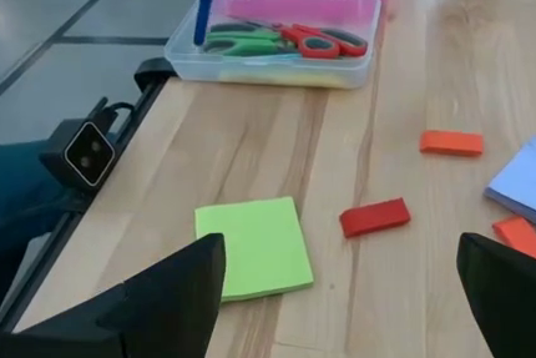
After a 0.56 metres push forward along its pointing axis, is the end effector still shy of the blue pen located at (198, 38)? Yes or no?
No.
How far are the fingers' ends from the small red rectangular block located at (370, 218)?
About 0.194 metres.
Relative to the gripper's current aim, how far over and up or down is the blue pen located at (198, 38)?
Left: 0.122 metres, then up: 0.046 metres.
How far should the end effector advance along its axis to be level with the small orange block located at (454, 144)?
About 0.228 metres.
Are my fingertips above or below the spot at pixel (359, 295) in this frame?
Above.
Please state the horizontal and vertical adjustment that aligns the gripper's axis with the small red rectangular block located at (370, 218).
Right: 0.040 metres, then down: 0.076 metres.
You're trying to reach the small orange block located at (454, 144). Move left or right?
Right.
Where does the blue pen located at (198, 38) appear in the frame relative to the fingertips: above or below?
Above.
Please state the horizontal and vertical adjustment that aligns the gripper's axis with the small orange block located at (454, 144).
Right: 0.116 metres, then down: 0.034 metres.
